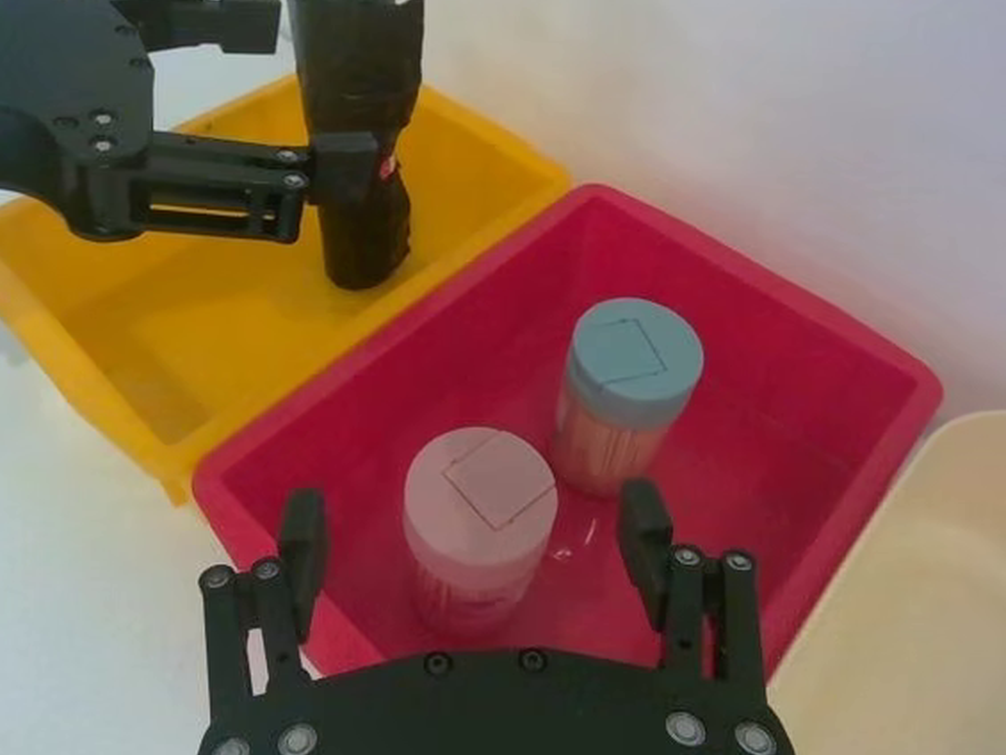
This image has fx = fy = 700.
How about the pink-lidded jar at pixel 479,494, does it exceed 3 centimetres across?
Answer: Yes
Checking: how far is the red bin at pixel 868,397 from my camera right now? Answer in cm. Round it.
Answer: 30 centimetres
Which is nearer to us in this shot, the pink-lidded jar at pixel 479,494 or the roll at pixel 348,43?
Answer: The pink-lidded jar
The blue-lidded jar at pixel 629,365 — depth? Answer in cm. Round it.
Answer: 26 centimetres
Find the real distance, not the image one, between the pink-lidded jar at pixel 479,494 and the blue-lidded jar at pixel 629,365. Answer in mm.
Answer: 79 millimetres
